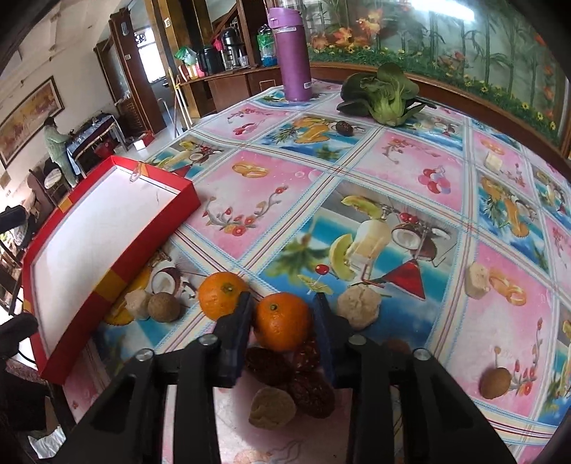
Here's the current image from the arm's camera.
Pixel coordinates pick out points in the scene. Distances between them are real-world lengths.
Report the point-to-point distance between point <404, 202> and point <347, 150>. about 10.4 cm
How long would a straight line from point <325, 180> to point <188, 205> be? about 13.7 cm
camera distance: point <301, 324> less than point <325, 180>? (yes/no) yes
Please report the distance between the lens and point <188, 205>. about 19.8 cm
